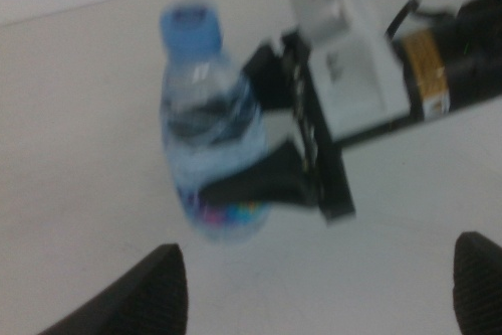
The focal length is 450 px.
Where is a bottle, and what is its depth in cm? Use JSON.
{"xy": [214, 135], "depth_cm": 24.6}
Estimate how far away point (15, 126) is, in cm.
45.0
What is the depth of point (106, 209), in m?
0.396
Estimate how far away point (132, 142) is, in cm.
45.2
